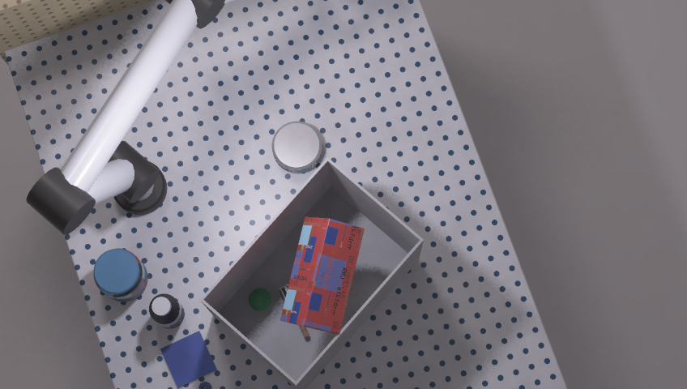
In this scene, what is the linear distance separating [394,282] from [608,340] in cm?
86.4

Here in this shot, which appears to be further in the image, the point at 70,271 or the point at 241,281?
the point at 70,271

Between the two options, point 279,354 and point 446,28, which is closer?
point 279,354

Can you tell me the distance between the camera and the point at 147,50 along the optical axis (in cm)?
247.8

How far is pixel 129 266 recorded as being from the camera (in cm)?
261.4

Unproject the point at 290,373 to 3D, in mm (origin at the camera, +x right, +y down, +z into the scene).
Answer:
(-89, 299, 2673)

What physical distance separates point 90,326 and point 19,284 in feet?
0.579

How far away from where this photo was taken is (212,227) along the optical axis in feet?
8.933

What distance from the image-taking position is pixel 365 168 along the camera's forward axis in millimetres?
2738

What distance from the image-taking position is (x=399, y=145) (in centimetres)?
274.5

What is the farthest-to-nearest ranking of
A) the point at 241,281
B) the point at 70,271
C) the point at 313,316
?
1. the point at 70,271
2. the point at 241,281
3. the point at 313,316

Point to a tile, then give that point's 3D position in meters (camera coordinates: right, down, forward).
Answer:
(188, 359), at (-0.260, 0.276, 2.679)

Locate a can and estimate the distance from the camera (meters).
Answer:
(296, 147), 2.710 meters

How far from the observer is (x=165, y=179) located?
107.65 inches

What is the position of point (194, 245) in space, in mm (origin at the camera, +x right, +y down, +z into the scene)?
(-253, 87, 2717)

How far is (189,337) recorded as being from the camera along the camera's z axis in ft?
8.811

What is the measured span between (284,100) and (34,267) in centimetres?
87.2

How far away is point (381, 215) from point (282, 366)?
31.8 cm

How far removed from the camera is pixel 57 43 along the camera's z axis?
2785 mm
